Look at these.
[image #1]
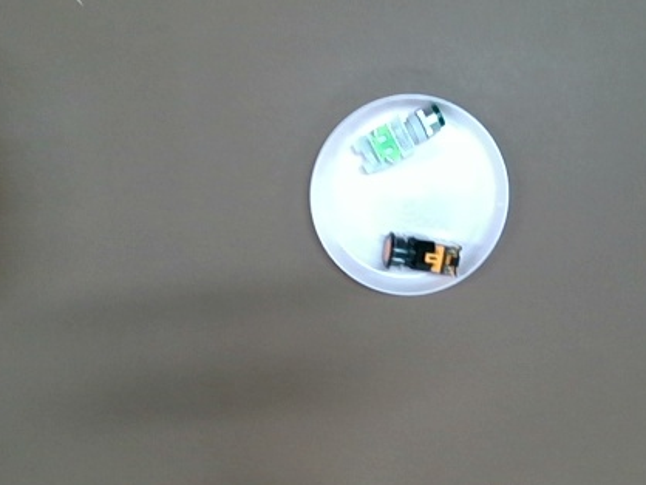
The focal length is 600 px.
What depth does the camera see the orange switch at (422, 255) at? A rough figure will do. 0.55 m.
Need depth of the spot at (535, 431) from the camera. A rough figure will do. 0.60 m.
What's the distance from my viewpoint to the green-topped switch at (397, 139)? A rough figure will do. 0.54 m.
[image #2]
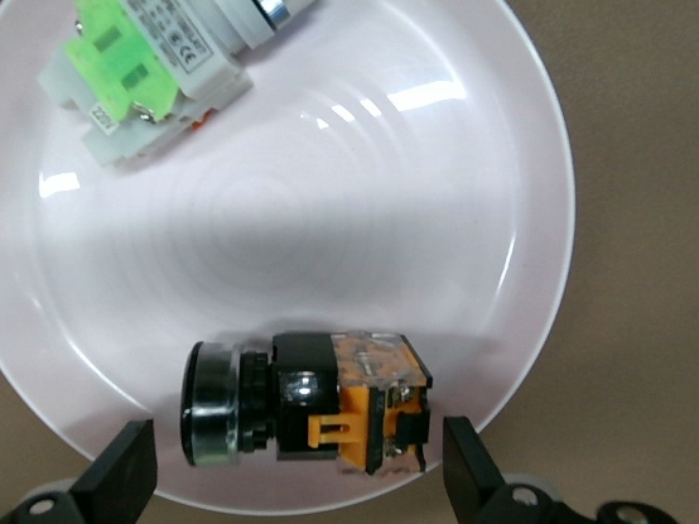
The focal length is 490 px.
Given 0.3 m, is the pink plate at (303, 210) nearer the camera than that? Yep.
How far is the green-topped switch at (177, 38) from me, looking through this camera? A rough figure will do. 0.12 m.
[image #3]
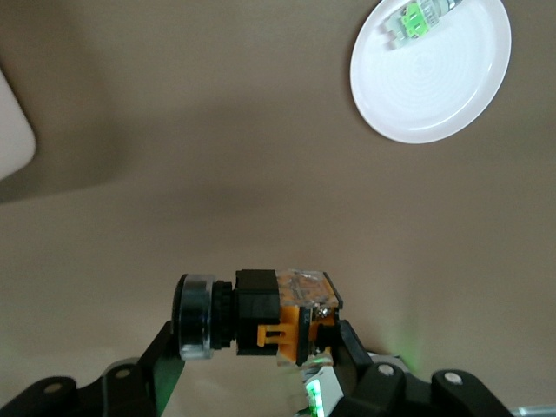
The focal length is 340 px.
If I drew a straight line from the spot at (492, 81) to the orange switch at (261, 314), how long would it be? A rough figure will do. 0.43 m.
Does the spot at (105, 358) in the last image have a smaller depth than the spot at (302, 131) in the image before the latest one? Nope.
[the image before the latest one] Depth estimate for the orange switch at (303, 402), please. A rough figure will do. 0.13 m.
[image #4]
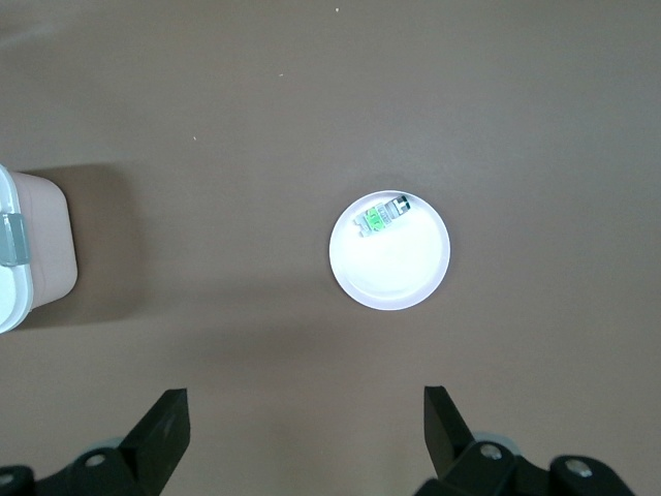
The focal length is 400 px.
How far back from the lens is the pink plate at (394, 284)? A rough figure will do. 0.64 m.
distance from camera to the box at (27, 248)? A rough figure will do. 0.51 m.
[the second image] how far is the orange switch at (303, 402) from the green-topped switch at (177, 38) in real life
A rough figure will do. 0.10 m.
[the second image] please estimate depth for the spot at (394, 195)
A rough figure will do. 0.16 m.
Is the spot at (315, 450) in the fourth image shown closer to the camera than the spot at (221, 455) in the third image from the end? Nope.
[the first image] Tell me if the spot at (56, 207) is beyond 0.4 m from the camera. Yep.
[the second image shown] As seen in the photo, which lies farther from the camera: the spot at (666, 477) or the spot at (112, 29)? The spot at (666, 477).
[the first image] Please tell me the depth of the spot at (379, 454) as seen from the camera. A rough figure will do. 0.61 m.
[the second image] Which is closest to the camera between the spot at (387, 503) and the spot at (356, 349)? The spot at (356, 349).
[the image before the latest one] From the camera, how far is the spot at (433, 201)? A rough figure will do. 0.49 m.
